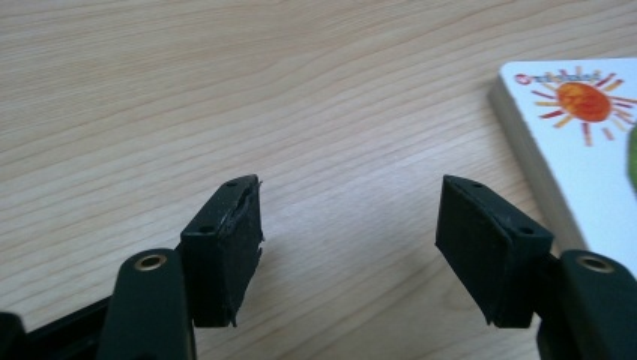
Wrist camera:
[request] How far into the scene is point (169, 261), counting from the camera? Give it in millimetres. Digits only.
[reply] 65
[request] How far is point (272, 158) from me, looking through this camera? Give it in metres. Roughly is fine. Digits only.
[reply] 0.13
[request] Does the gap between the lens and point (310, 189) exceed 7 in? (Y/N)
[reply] N
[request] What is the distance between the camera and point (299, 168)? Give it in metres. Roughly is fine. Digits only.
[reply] 0.13
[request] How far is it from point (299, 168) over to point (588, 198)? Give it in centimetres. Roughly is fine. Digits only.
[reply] 10
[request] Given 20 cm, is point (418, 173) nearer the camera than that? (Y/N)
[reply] Y
